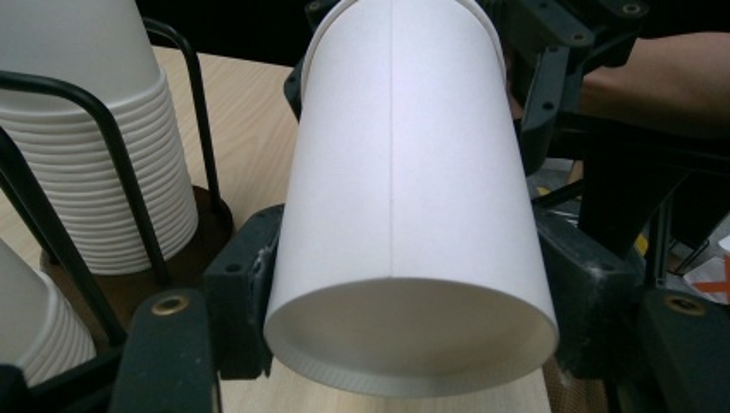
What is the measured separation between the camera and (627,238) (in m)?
0.408

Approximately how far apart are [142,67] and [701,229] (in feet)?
4.766

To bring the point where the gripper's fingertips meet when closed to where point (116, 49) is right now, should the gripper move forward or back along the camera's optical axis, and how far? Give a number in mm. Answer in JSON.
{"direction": "forward", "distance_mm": 41}

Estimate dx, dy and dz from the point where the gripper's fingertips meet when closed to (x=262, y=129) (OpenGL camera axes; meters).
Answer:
(-0.113, 0.085, -0.261)

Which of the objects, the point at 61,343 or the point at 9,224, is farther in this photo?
the point at 9,224

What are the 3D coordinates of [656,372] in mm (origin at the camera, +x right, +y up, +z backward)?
(39, -22, -50)

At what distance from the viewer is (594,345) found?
6.7 centimetres

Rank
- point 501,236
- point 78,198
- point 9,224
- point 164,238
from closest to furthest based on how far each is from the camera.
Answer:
point 501,236 → point 78,198 → point 164,238 → point 9,224

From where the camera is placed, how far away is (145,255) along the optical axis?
8.20 inches

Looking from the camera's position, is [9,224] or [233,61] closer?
[9,224]

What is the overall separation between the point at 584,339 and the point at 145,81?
193 mm

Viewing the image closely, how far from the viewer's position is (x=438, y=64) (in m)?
0.076

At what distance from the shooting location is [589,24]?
0.447 ft

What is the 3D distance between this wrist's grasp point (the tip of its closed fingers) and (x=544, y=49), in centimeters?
7.7

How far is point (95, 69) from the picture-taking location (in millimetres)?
150

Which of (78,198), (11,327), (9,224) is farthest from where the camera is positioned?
(9,224)

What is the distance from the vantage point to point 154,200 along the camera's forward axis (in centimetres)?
19.7

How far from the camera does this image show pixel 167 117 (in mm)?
191

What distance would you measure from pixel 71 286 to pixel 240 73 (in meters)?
0.350

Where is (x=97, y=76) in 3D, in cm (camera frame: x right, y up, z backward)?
(-11.0, 5.4, -15.2)

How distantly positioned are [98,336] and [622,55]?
25.6 cm

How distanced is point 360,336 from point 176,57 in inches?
21.18

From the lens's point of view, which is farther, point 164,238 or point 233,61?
point 233,61

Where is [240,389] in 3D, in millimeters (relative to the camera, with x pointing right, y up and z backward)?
(-61, -89, -181)

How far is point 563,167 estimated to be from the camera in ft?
5.476

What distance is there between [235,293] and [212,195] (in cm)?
20.3

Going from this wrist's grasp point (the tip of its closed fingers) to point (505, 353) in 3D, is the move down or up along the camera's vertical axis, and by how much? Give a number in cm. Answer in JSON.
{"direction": "down", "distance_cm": 2.1}
